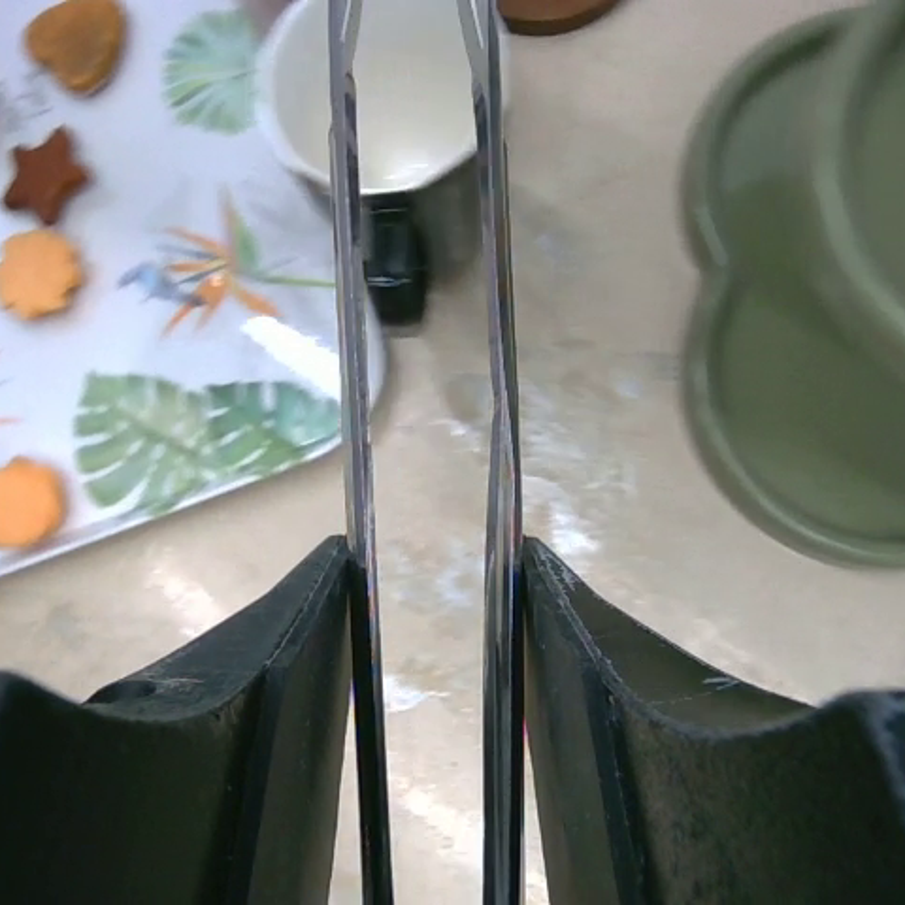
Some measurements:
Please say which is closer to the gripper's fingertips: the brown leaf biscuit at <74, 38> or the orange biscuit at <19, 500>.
The orange biscuit
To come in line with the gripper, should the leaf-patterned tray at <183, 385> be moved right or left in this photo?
Right
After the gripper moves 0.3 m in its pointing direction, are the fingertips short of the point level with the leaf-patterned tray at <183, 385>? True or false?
False
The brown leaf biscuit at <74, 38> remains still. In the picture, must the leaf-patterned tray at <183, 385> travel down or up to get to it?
Up
